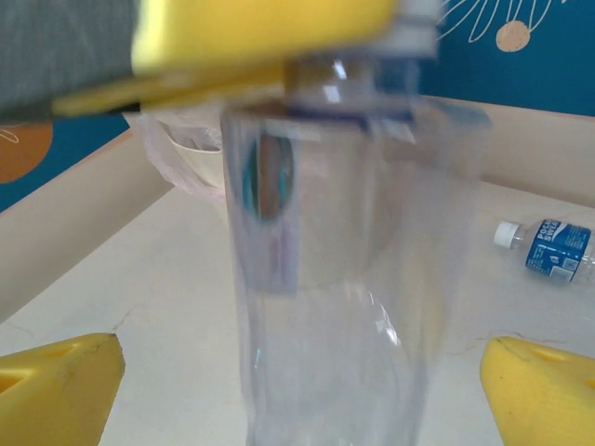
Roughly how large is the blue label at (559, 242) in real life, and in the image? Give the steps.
Physical span ≈ 6.1 cm
Edges: (548, 275), (567, 223)
Span in the image = √((567 − 548)² + (275 − 223)²) = 55 px
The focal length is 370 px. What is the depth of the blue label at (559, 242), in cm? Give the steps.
Distance = focal length × physical span ÷ span in the image = 370 × 6.1 ÷ 55 = 41.0 cm
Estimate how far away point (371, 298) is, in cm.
46.4
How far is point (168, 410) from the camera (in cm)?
43.0
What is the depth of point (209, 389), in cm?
43.7
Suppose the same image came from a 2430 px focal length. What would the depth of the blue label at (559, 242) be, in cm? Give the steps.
Distance = focal length × physical span ÷ span in the image = 2430 × 6.1 ÷ 55 = 269.5 cm
